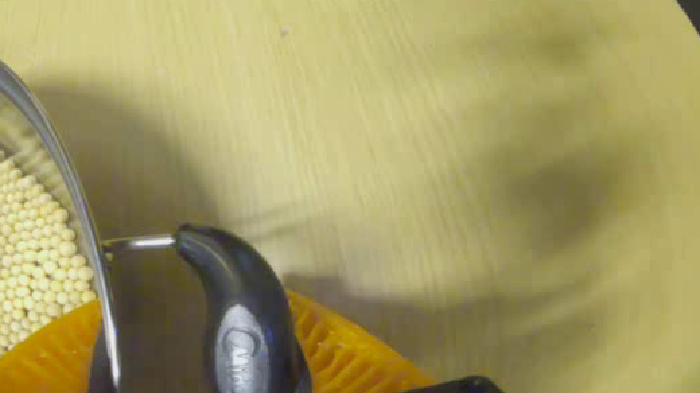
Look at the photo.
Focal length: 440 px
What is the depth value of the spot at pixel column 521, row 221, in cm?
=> approx. 18.2 cm
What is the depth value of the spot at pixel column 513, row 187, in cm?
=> approx. 18.5 cm
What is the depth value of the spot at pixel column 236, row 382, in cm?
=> approx. 9.5 cm
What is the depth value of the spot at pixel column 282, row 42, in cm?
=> approx. 19.8 cm
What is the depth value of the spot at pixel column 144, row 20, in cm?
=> approx. 19.8 cm
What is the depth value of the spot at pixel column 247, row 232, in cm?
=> approx. 17.4 cm
